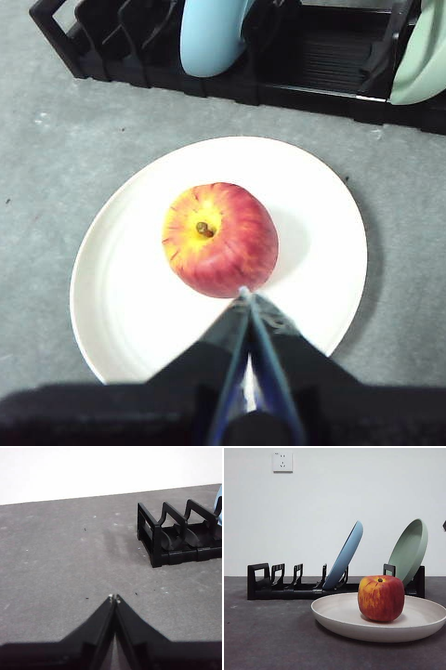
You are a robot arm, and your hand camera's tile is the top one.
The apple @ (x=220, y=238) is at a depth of 23.4 cm.
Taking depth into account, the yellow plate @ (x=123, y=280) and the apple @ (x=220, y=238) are 10.8 cm apart.
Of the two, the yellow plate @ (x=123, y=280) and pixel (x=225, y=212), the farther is the yellow plate @ (x=123, y=280).
